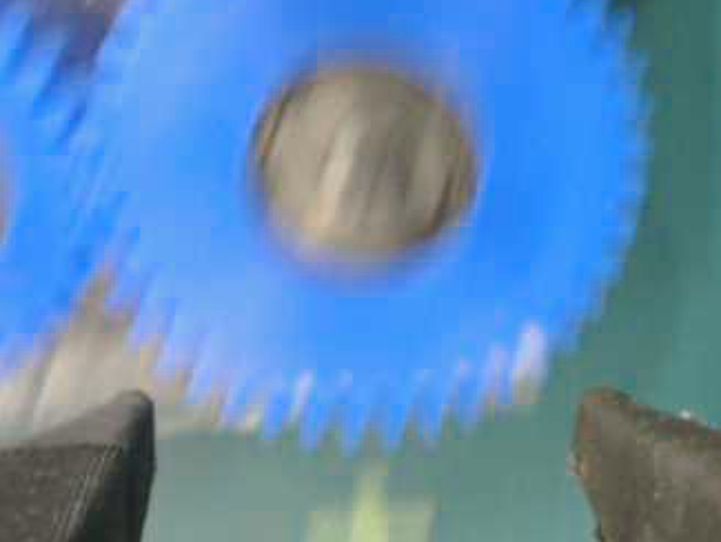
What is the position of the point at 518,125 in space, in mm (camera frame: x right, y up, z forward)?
(23, 21, 218)

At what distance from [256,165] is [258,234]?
0.01 metres

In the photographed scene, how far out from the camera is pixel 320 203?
0.21 m

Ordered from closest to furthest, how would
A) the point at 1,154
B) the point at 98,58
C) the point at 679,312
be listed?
the point at 1,154 < the point at 98,58 < the point at 679,312

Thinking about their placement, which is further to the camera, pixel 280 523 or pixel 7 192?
pixel 280 523

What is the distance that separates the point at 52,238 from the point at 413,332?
5.7 cm

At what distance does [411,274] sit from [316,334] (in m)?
0.02

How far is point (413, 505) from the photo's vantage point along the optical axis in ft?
0.99

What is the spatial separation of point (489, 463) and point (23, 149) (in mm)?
130

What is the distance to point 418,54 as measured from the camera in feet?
0.70

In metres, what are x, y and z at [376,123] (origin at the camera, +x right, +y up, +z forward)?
(0.002, 0.021, 0.214)

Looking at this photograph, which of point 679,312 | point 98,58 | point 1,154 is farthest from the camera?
point 679,312

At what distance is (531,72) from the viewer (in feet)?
0.71

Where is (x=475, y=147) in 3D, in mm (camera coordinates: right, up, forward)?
(17, 18, 218)

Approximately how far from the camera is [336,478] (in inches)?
11.73

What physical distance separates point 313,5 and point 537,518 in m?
0.14

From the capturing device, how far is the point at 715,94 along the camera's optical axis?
28.7 cm

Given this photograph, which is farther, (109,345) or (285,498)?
(285,498)

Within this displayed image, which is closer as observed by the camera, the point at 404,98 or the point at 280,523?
the point at 404,98

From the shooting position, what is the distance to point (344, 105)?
0.21 meters

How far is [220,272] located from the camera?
21.9 cm

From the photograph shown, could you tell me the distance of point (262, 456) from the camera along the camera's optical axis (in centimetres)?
29.5

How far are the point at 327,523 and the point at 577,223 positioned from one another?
0.346ft
